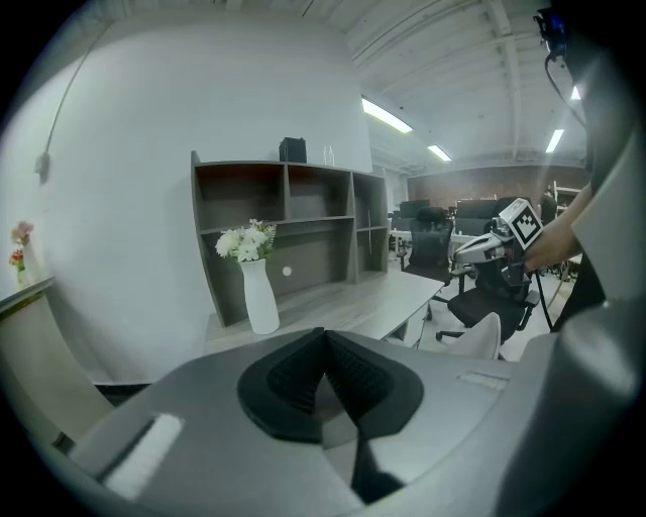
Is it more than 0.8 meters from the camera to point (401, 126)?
Yes.
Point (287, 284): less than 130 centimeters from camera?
Yes.
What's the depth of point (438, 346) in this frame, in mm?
It's about 1010 millimeters away.
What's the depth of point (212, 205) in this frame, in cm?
Point (212, 205) sits about 50 centimeters away.
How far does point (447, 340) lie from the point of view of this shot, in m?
Roughly 1.04 meters from the viewpoint.
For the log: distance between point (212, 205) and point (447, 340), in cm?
It comes to 190 centimeters.
